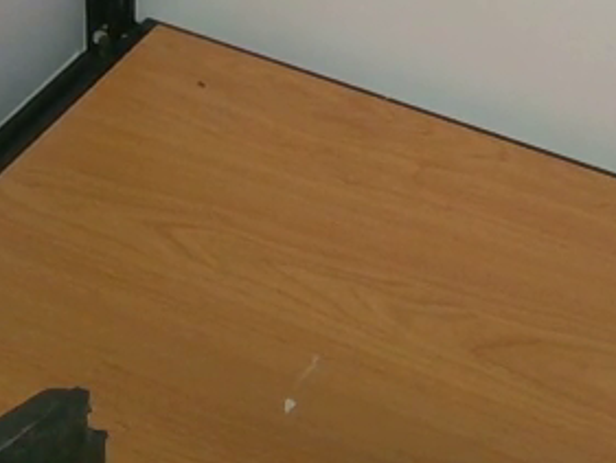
camera to the grained orange table at (404, 242) distance pls
Roughly is fine.
561 millimeters

Give me the range from the camera to point (58, 297). Roughly is fine.
498 millimeters

Estimate the camera's range to point (294, 262). Roughly is fine.
537 millimeters

What is the distance between the camera and point (415, 73)? Roughly is fine.
667 millimeters

How much is the distance from the grained orange table at (404, 242) to point (325, 145)? Roughly is fine.
102 millimeters

How much distance separates the camera from point (325, 145)? Roughly is fine.
618 millimeters

What distance separates point (198, 159) from the camera? Roughly is fine.
591 millimeters

What is the distance between the camera and point (215, 128)? Roughly is fine.
615 millimeters

